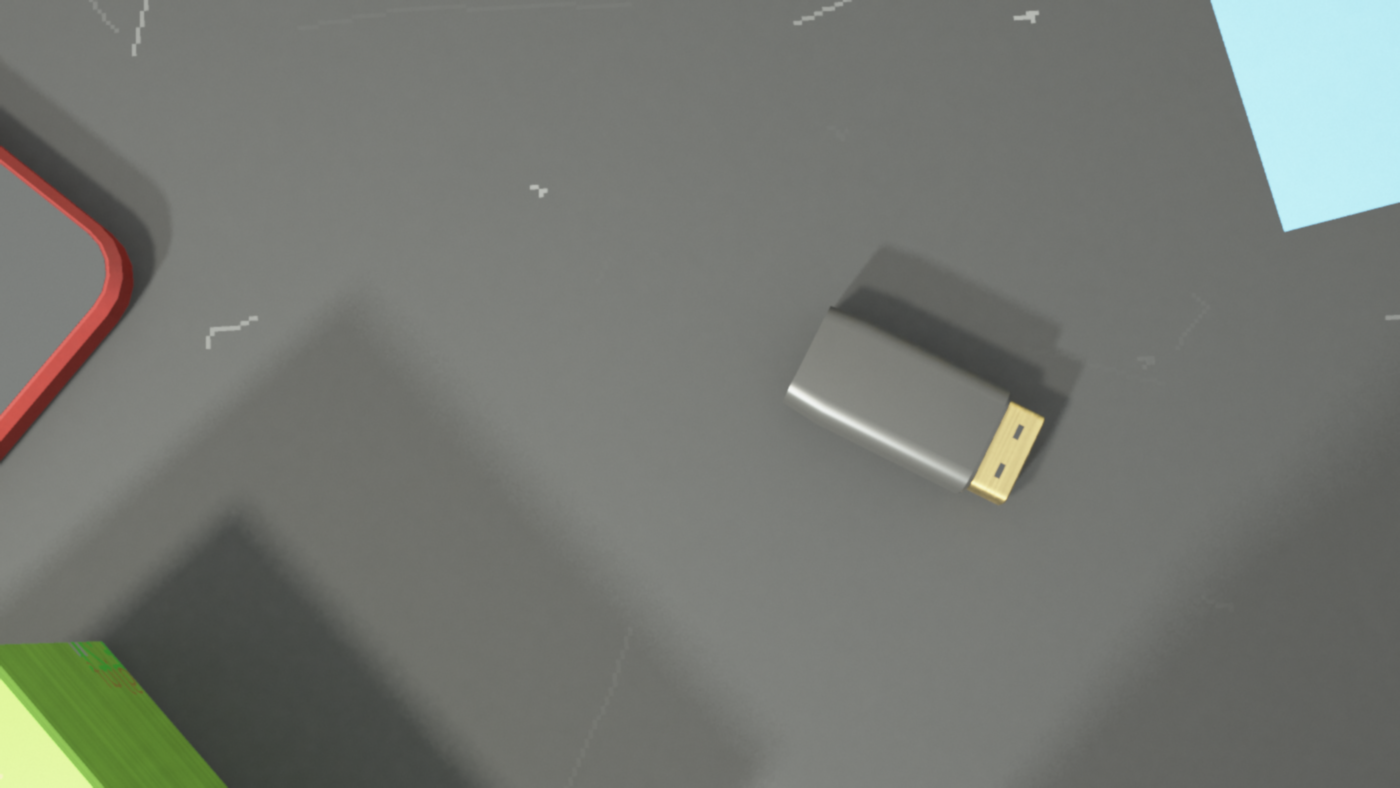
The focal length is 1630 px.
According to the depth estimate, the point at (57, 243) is ten inches from the camera.
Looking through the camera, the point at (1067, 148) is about ten inches away.
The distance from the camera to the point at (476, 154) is ten inches.
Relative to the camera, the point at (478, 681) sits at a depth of ten inches.
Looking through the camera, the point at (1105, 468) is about ten inches away.
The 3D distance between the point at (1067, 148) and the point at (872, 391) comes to two inches.
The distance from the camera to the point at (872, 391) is ten inches.
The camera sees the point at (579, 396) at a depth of ten inches.
